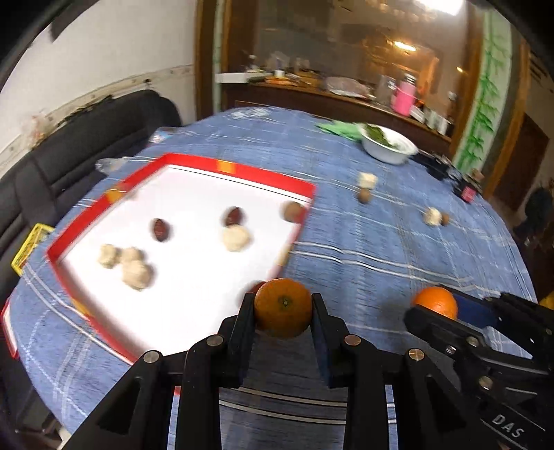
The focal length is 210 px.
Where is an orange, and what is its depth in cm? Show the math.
Position in the image: (281, 302)
Opposite edges: (254, 308), (311, 308)
Size in pixels = 311 − 254 = 57 px
Actual size ≈ 2.8 cm
Distance from the camera = focal length × actual size ÷ size in pixels = 210 × 2.8 ÷ 57 = 10.3 cm
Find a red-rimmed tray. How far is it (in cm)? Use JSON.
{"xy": [200, 281], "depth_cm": 18.2}
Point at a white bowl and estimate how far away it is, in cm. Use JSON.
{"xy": [389, 155], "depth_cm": 40.1}
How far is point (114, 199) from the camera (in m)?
0.237
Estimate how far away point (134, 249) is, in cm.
17.8
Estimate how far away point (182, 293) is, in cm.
17.2
